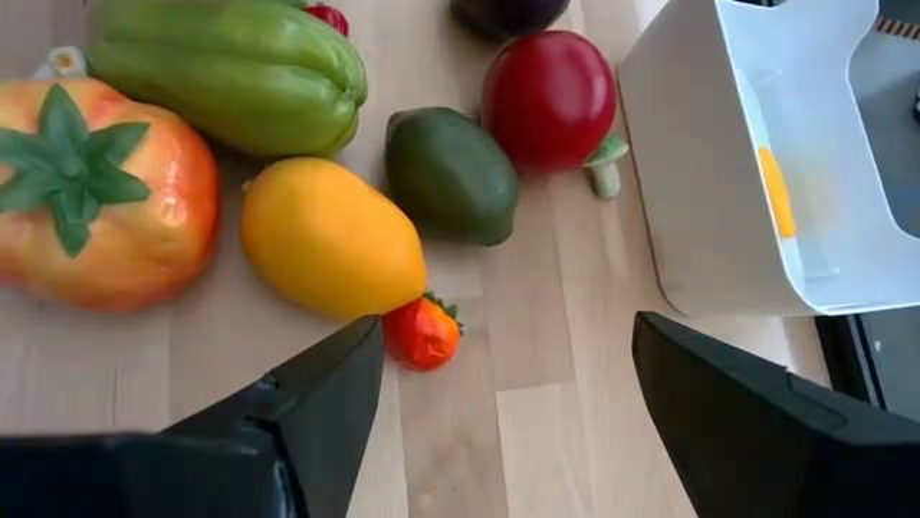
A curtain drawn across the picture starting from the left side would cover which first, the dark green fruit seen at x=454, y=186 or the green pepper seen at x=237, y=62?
The green pepper

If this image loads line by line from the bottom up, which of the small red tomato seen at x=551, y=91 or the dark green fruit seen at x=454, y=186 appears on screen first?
The dark green fruit

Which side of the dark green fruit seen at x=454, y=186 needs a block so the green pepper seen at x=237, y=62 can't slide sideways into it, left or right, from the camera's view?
Left

